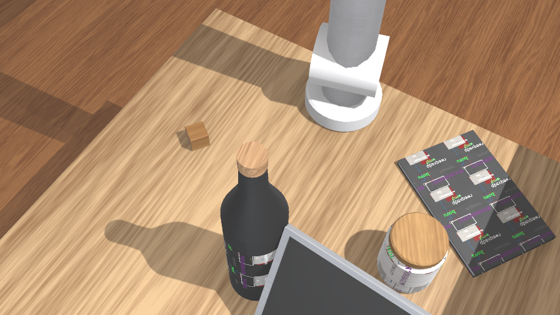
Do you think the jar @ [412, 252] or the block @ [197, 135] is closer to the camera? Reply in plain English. Pretty sure it's the jar.
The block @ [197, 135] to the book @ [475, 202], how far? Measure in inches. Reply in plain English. About 16.7 inches.
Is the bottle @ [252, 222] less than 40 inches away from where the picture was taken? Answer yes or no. yes
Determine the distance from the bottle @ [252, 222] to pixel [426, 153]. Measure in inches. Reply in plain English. It's about 15.5 inches.
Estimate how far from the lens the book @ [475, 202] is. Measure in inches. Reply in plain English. Approximately 34.1 inches.
